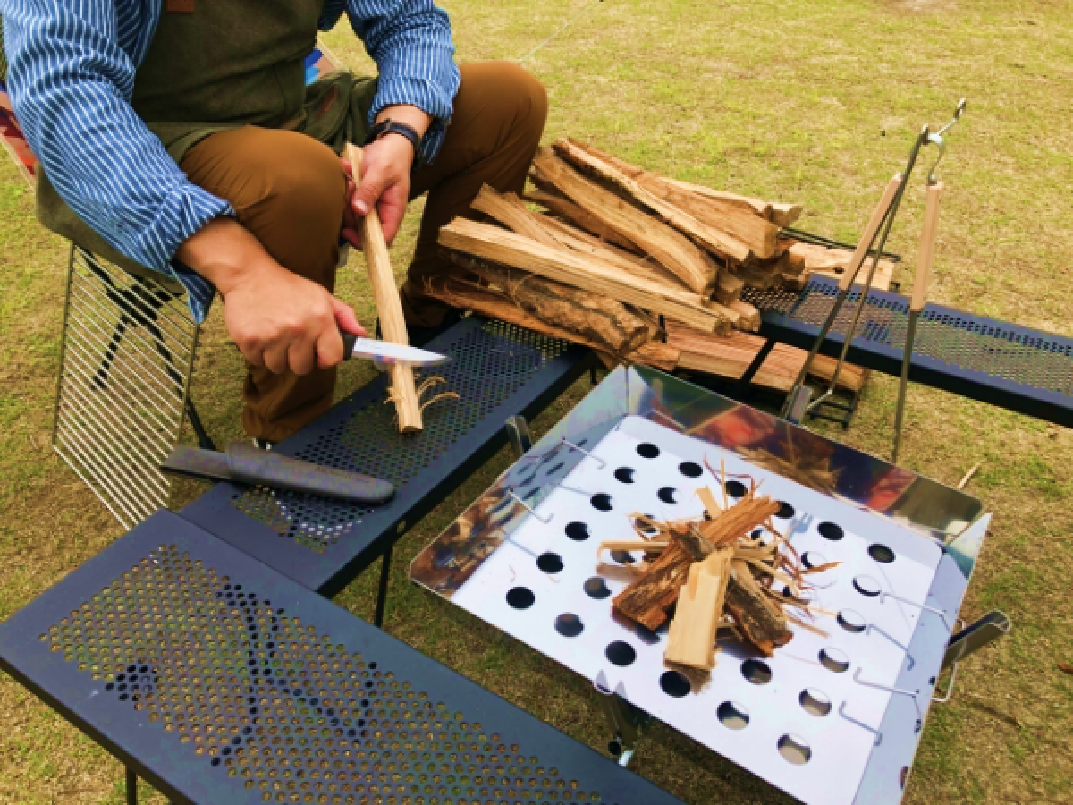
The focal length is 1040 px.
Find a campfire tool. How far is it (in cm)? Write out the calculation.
Pixel: (850, 278)
Edges: (789, 421), (961, 102)
Size in the image = √((961 − 789)² + (421 − 102)²) = 362 px
Actual size ≈ 36.7 cm
Distance from the camera = focal length × actual size ÷ size in the image = 1040 × 36.7 ÷ 362 = 105.4 cm
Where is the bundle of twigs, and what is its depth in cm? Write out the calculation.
Pixel: (718, 578)
Edges: (599, 553), (834, 566)
Size in the image = √((834 − 599)² + (566 − 553)²) = 235 px
Actual size ≈ 20.0 cm
Distance from the camera = focal length × actual size ÷ size in the image = 1040 × 20.0 ÷ 235 = 88.5 cm
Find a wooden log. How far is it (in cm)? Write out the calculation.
Pixel: (576, 272)
Edges: (440, 229), (723, 322)
Size in the image = √((723 − 440)² + (322 − 229)²) = 298 px
Actual size ≈ 33.5 cm
Distance from the camera = focal length × actual size ÷ size in the image = 1040 × 33.5 ÷ 298 = 116.9 cm
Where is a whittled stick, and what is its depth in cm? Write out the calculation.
Pixel: (387, 305)
Edges: (347, 144), (415, 430)
Size in the image = √((415 − 347)² + (430 − 144)²) = 294 px
Actual size ≈ 30.7 cm
Distance from the camera = focal length × actual size ÷ size in the image = 1040 × 30.7 ÷ 294 = 108.6 cm
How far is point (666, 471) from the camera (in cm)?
103.1
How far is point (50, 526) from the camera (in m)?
1.246
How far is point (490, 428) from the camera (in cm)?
101.7
